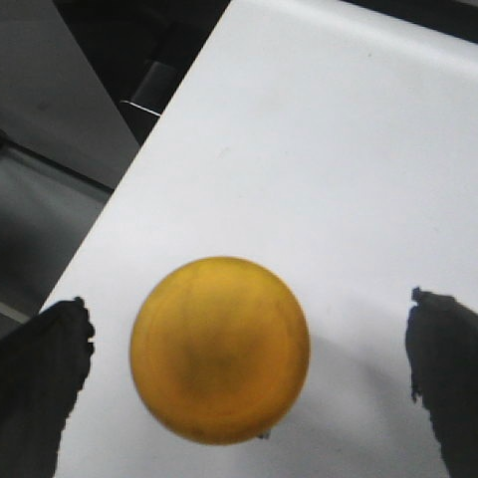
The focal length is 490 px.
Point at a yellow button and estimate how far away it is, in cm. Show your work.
Position in the image: (219, 348)
Opposite edges: (220, 257), (220, 443)
Span in pixels = 443 - 257 = 186 px
Physical span ~ 3.7 cm
Depth = focal length * physical span / span in pixels = 490 * 3.7 / 186 = 9.7 cm
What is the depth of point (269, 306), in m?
0.10
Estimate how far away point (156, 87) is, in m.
0.36
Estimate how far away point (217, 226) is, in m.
0.19
